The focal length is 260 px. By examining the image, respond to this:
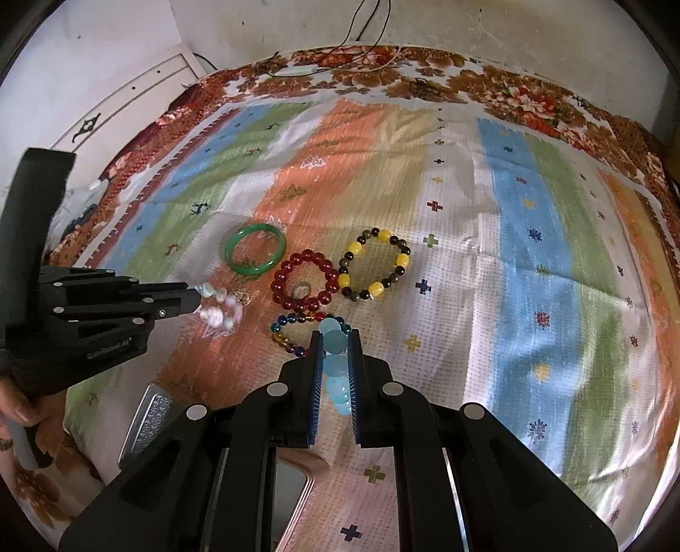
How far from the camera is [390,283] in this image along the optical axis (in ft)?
0.807

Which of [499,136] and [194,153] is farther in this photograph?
[194,153]

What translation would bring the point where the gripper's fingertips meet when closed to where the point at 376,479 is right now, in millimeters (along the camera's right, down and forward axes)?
(27, 117, 25)

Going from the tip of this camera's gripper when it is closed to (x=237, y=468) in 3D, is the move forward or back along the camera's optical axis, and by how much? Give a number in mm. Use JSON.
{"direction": "back", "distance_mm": 83}

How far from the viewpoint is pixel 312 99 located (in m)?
0.535

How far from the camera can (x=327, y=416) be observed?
0.629 ft

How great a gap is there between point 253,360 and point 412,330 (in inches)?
5.78

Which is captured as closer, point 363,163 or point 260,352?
point 260,352

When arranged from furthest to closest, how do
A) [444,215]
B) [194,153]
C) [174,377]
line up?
1. [194,153]
2. [444,215]
3. [174,377]

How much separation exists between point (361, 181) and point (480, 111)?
0.406 metres

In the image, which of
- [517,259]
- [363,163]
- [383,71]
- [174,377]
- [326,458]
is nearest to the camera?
[326,458]

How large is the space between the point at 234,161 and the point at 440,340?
1.432ft

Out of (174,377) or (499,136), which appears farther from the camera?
(499,136)

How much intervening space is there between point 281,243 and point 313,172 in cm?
13.8

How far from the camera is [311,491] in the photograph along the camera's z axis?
4.36 inches

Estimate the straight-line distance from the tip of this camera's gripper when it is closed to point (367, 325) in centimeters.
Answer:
10.7

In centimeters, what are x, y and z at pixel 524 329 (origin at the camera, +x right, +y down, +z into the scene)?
(18.2, 5.0, 20.7)

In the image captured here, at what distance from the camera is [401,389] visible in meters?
0.078

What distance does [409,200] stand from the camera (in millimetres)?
304

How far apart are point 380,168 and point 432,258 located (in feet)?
0.564

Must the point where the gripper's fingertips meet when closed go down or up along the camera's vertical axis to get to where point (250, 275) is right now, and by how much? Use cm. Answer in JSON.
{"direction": "up", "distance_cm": 3.9}

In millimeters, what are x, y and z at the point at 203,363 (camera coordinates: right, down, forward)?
(-135, 85, 225)

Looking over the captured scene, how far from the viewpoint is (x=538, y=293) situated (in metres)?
0.223

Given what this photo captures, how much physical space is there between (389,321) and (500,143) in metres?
0.417

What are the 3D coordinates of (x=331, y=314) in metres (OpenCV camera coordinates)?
(-0.007, 0.034, 0.242)

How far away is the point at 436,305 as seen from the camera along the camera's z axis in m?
0.232

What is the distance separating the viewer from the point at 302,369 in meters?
0.090
